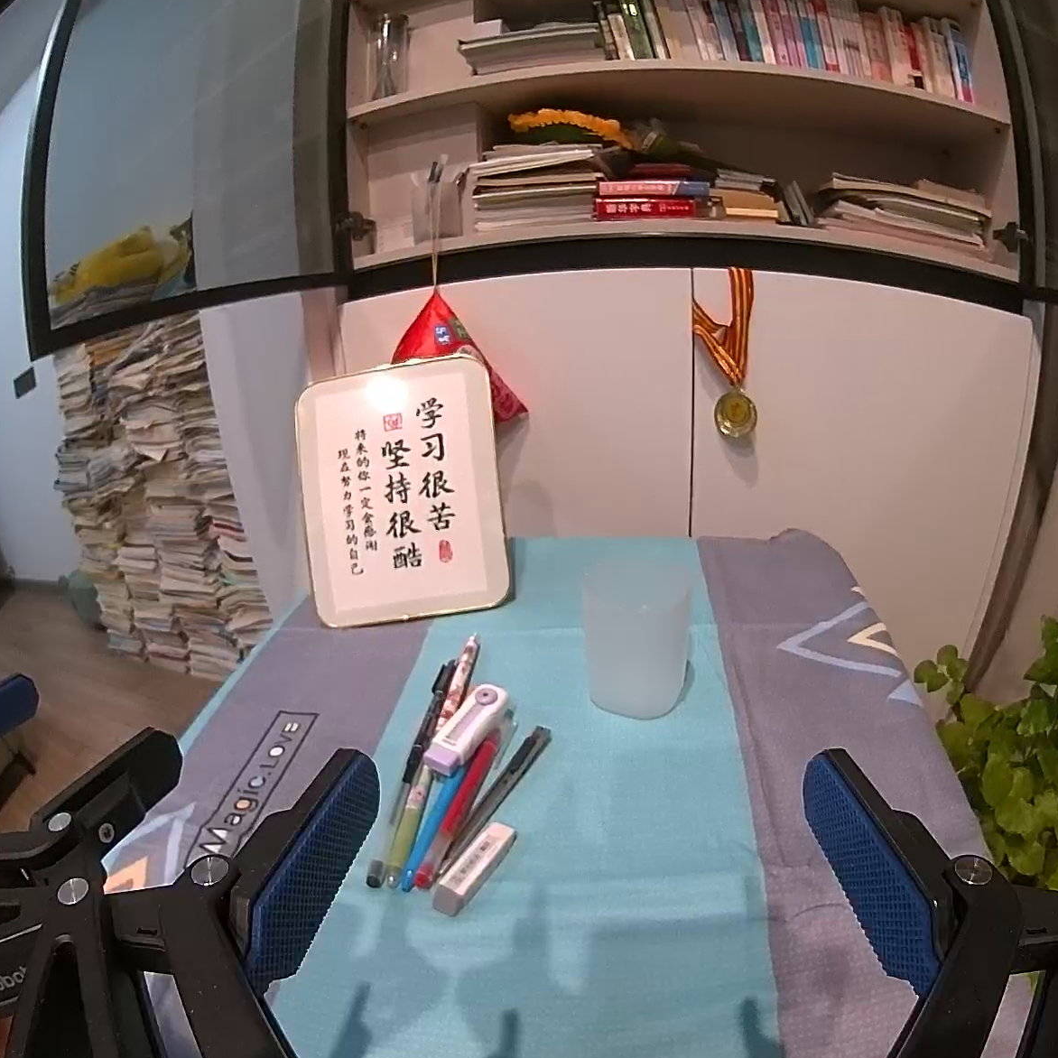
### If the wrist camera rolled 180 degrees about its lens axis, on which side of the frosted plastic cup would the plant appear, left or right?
left

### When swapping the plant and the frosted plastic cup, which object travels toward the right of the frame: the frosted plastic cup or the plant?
the frosted plastic cup

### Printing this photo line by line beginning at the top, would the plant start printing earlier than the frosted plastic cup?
no

